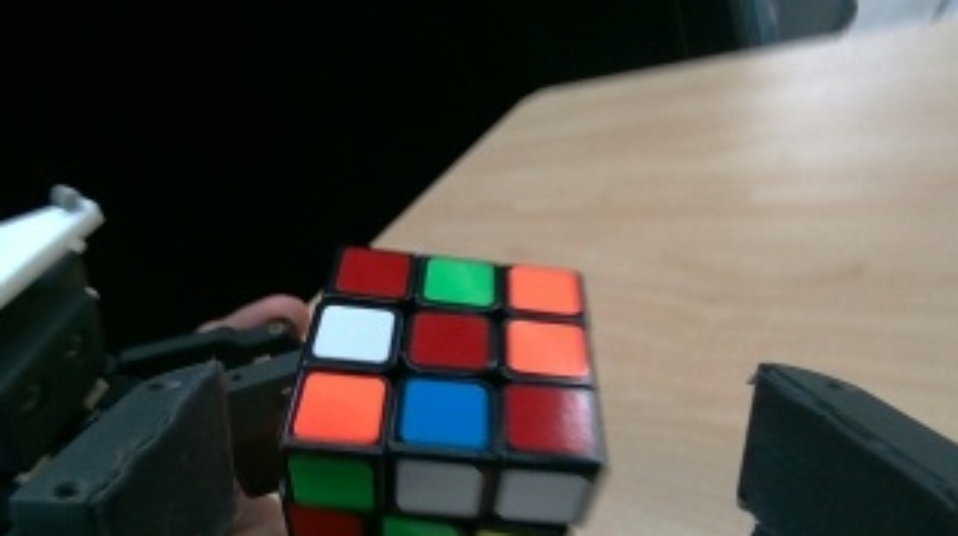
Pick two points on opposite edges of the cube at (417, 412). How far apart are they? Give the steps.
Physical size ≈ 5.8 cm
Edges: (297, 383), (603, 459)
Size in pixels = √((603 − 297)² + (459 − 383)²) = 315 px
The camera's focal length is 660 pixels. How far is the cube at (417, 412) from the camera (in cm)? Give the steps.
Depth = focal length × physical size ÷ size in pixels = 660 × 5.8 ÷ 315 = 12.2 cm
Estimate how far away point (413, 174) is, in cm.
116.0
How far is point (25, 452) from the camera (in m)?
0.152
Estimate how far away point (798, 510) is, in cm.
8.3
